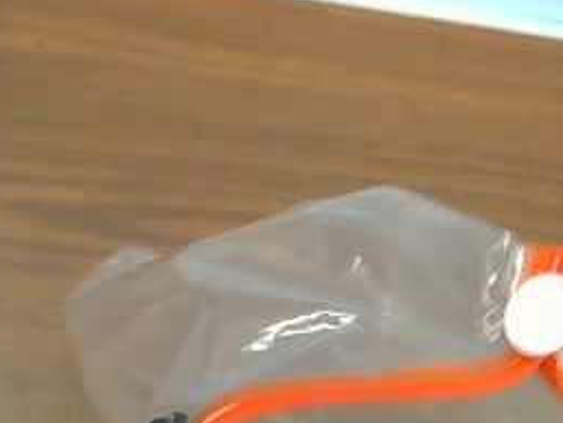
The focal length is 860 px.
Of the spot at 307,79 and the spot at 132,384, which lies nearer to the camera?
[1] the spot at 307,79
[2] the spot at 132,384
2

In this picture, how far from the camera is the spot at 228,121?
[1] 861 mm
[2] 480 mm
2

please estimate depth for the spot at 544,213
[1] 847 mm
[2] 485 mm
2

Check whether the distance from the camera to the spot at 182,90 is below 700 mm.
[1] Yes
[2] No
1

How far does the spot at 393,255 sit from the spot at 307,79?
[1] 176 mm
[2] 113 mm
2

